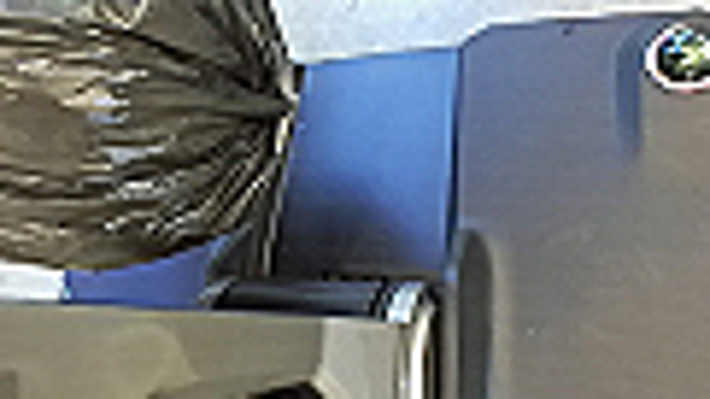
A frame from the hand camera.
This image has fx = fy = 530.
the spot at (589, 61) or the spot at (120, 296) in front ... spot at (589, 61)
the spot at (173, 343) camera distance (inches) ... 7
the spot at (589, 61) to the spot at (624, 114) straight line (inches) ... 2
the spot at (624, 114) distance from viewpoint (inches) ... 15
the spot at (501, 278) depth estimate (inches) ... 15
